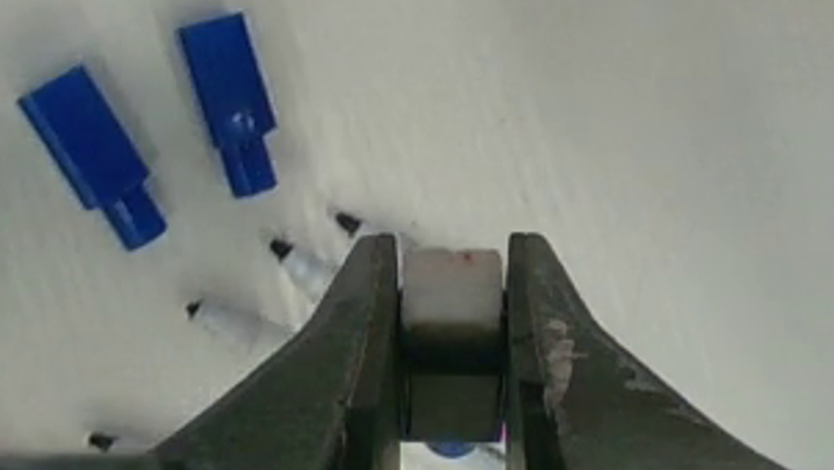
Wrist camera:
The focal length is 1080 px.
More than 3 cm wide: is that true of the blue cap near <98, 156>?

no

